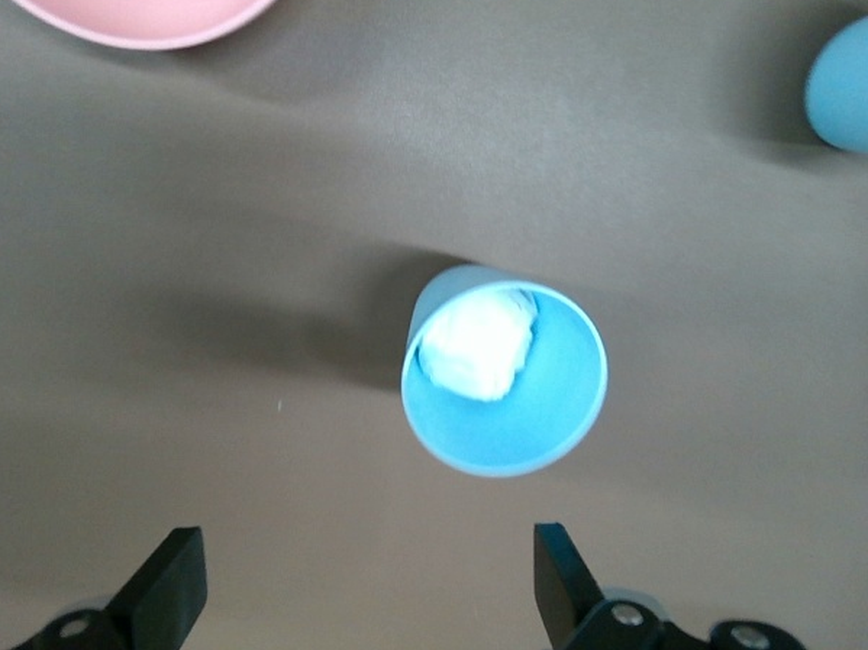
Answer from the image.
Sweeping sideways from the photo's centre, which direction gets you to the light-blue cup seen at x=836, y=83 before you hit the edge, left or right?
right
To nudge the light-blue cup with the gripper, which way should the gripper head, left or right, from the camera's view?
right
